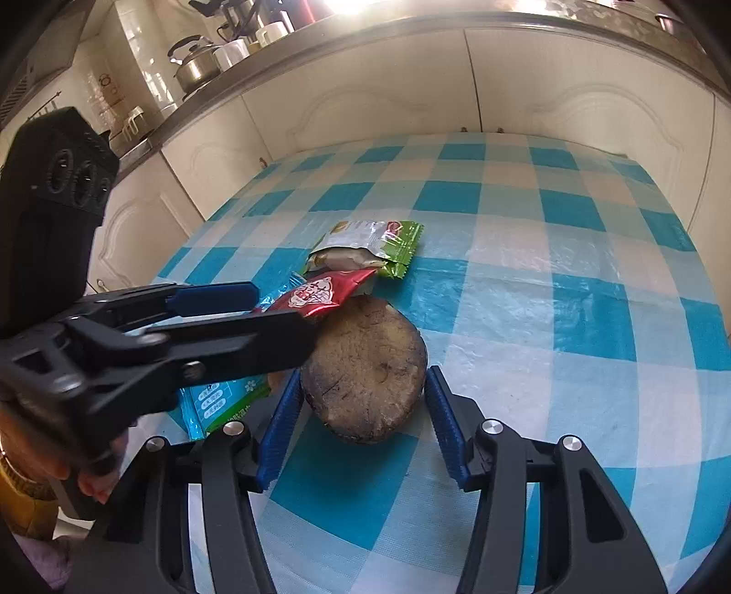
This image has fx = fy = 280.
**Depth estimate for the surface at (267, 228), please.**
27.8 centimeters

**camera to the surface at (397, 256) distance pls**
17.3 centimeters

**Say the depth of the surface at (500, 101).**
27.0 centimeters

